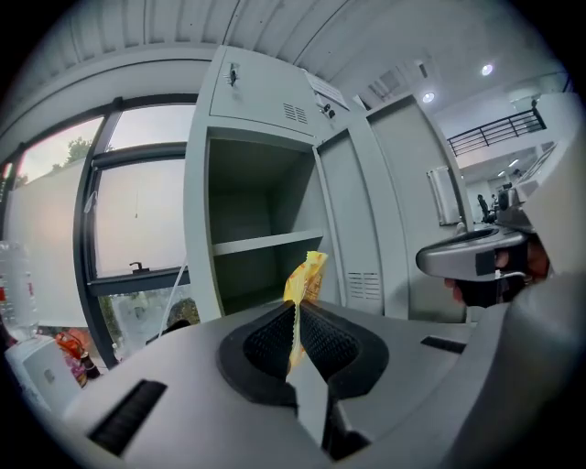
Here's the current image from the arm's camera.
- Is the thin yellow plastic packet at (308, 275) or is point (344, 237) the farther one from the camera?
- Point (344, 237)
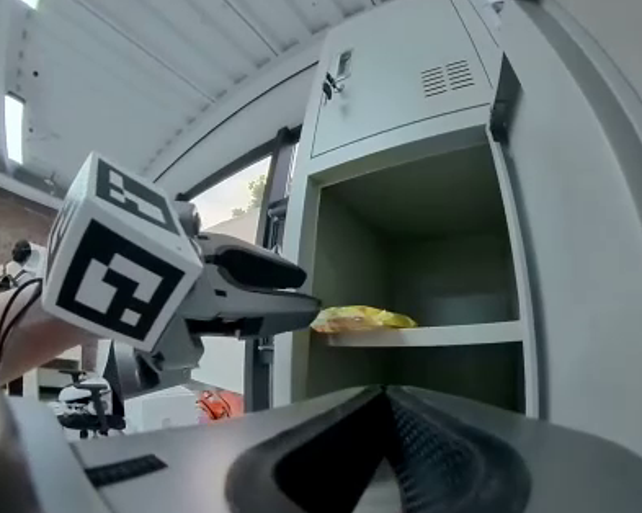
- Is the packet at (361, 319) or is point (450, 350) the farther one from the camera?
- Point (450, 350)
